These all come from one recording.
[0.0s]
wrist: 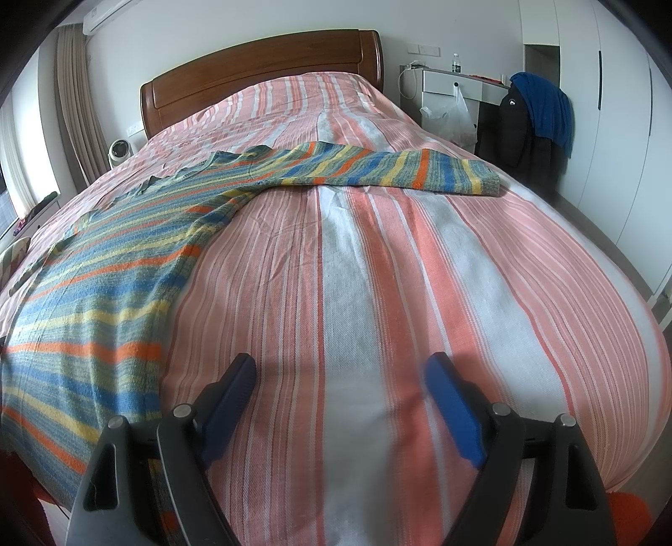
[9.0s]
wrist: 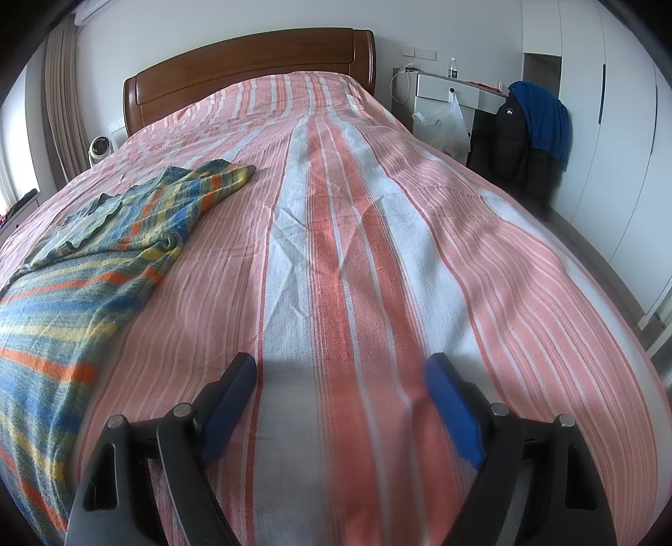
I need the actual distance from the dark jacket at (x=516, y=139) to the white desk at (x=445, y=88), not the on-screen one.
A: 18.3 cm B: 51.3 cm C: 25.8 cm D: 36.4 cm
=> B: 51.3 cm
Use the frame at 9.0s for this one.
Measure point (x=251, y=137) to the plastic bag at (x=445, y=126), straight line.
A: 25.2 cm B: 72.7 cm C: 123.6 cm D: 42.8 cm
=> C: 123.6 cm
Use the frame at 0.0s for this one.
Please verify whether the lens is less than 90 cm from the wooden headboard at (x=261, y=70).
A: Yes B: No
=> B: No
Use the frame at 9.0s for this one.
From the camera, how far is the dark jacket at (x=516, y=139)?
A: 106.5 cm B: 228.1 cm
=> A: 106.5 cm
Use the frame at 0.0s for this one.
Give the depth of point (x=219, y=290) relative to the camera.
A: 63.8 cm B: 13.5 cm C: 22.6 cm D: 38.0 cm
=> B: 13.5 cm
